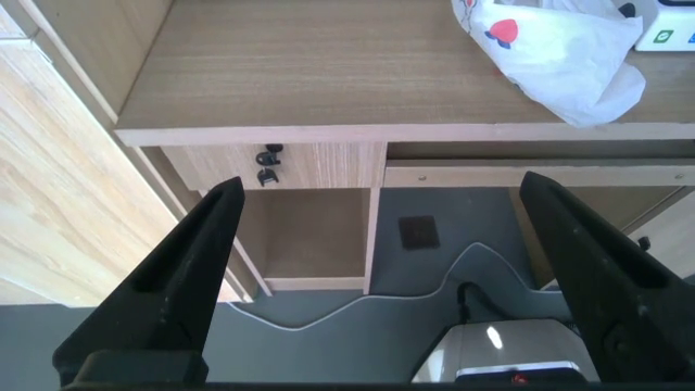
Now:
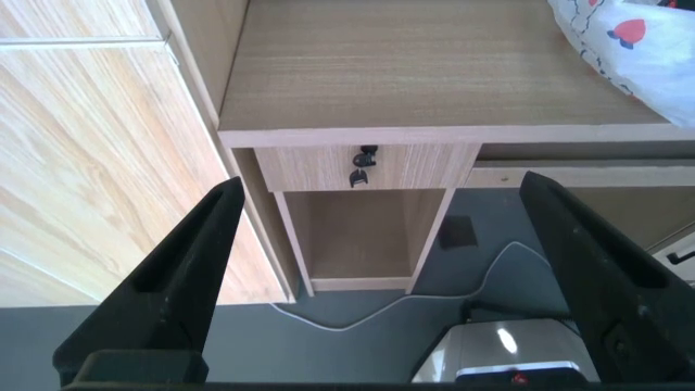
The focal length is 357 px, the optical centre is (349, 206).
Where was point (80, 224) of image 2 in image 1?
[8, 222]
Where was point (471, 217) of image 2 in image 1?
[435, 217]
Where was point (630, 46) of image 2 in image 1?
[507, 45]
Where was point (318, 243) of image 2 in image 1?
[274, 243]
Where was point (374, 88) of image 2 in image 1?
[276, 87]
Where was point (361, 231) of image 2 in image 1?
[317, 231]
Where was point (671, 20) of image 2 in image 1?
[540, 19]
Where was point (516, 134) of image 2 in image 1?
[412, 132]
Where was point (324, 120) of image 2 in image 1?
[220, 118]
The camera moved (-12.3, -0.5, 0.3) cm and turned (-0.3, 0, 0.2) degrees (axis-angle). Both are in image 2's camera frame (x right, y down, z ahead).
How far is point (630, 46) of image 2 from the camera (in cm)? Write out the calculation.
Match in image 1: (507, 45)
Lens distortion: small
Without the rotation = (507, 45) rotated by (0.3, 0, -0.2) degrees = (507, 42)
Parallax in x = 507 − 630 = -123 px
Pixels from centre = 507 − 349 = 158 px
Depth = (focal length × move right − pixels from centre × move ahead) ÷ parallax = (357 × (-12.3) − 158 × 0.3) ÷ (-123) = (-4391.1 − 47.4) ÷ (-123) = -4438.5 ÷ (-123) = 36.1 cm
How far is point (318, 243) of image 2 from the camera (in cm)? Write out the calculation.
Match in image 1: (274, 243)
Lens distortion: small
Without the rotation = (274, 243) rotated by (0.3, 0, -0.2) degrees = (274, 241)
Parallax in x = 274 − 318 = -44 px
Pixels from centre = 274 − 349 = -75 px
Depth = (focal length × move right − pixels from centre × move ahead) ÷ parallax = (357 × (-12.3) − (-75) × 0.3) ÷ (-44) = (-4391.1 − (-22.5)) ÷ (-44) = -4368.6 ÷ (-44) = 99.3 cm
